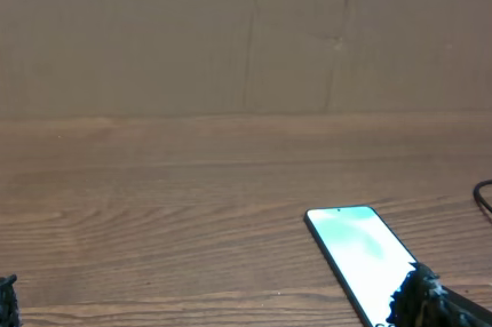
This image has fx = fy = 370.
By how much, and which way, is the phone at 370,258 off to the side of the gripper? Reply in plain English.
Looks like 0.155 m to the right.
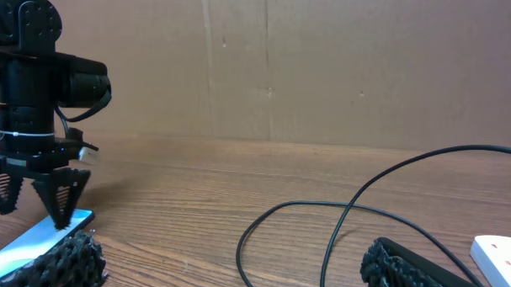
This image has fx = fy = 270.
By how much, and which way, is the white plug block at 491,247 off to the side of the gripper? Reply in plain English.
Looks like 0.265 m to the right.
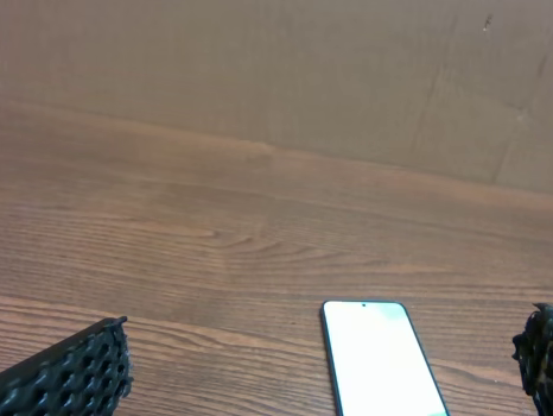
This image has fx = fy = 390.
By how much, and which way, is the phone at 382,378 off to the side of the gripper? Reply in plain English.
Looks like 0.049 m to the right.
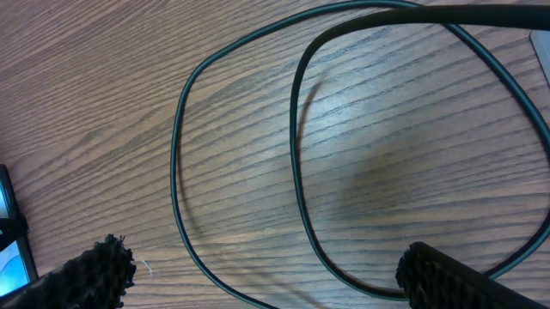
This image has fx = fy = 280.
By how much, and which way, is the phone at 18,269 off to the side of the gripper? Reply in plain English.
Looks like 0.276 m to the left.
